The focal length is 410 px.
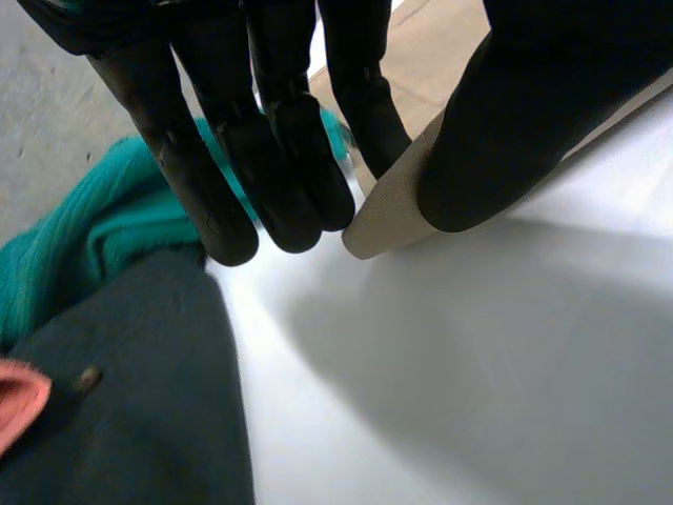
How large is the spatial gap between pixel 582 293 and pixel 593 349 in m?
0.02

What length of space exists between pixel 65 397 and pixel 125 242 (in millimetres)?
97

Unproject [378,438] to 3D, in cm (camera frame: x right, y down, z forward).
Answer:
(1.1, 5.1, 11.4)

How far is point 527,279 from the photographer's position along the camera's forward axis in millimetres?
116

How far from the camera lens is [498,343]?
11.1 cm

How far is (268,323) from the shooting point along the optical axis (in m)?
0.18

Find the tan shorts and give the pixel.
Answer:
(384,210)

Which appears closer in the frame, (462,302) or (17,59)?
(462,302)

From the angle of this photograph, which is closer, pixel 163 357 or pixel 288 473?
pixel 288 473

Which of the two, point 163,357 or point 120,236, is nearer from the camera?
point 163,357

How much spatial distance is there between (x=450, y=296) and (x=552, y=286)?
0.03 meters

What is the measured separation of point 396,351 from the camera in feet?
0.42

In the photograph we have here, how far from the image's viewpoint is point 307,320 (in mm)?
167

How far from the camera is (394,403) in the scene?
0.12 meters

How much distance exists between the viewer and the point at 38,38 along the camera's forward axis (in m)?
0.45

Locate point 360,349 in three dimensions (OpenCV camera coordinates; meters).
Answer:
(0.008, 0.031, 0.138)

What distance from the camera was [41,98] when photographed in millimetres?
464

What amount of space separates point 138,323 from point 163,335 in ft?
0.09
